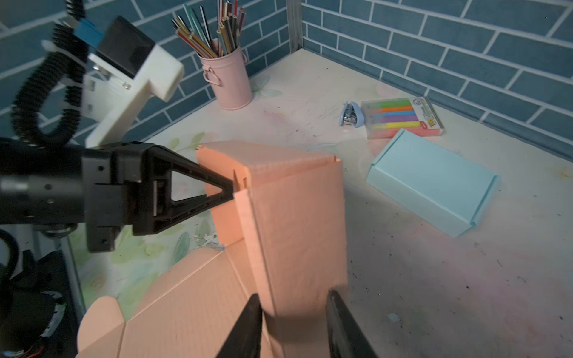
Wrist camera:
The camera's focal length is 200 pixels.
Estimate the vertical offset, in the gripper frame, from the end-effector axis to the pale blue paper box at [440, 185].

Go 4.5 cm down.

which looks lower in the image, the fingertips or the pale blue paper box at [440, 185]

The fingertips are lower in the image.

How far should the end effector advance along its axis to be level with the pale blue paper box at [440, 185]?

Something like 20.4 cm.

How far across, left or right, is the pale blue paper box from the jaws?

It's 22.4 cm right.

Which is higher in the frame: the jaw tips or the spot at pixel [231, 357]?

The jaw tips are higher in the frame.

